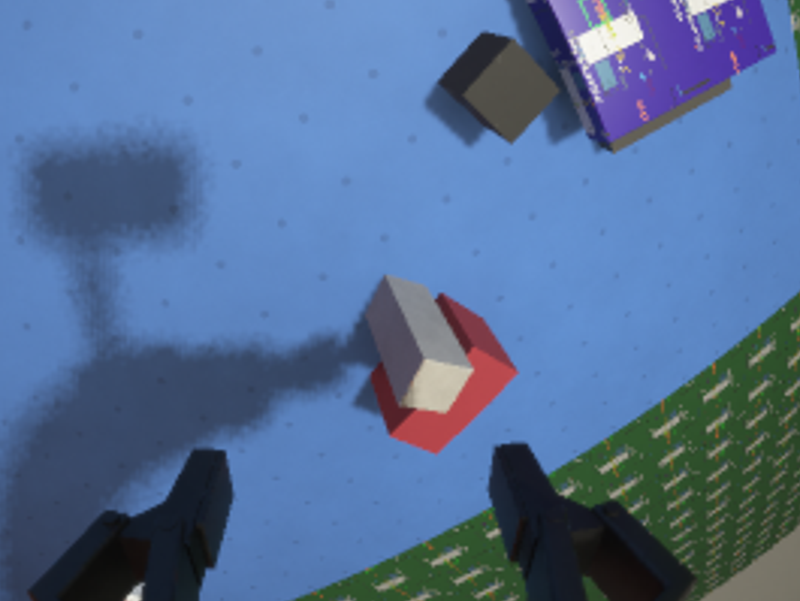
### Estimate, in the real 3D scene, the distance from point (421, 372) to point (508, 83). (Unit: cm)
12.3 centimeters

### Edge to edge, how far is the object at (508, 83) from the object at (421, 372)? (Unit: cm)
8.7 centimeters

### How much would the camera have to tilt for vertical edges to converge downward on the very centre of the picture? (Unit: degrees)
36 deg

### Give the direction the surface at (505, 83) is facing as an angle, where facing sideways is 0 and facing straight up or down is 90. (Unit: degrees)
90 deg

